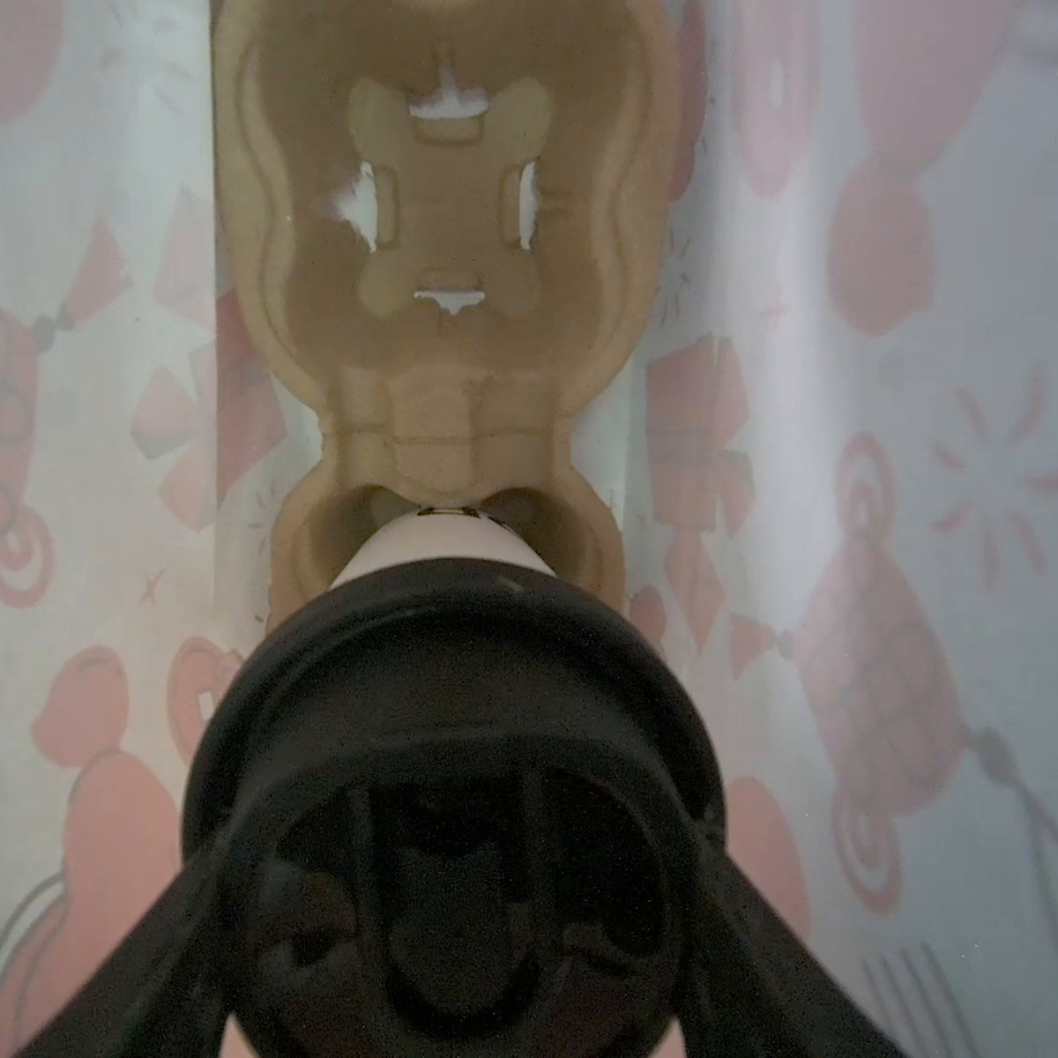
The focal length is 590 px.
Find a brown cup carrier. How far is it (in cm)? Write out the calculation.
Pixel: (413, 387)
Endpoints: (243, 311), (651, 303)
Size in pixels = √((651 − 243)² + (311 − 303)²) = 408 px
True size ≈ 9.9 cm
Distance from the camera = focal length × true size ÷ size in pixels = 590 × 9.9 ÷ 408 = 14.3 cm
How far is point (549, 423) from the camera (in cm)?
15.6
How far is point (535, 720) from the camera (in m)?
0.07
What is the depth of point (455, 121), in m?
0.15
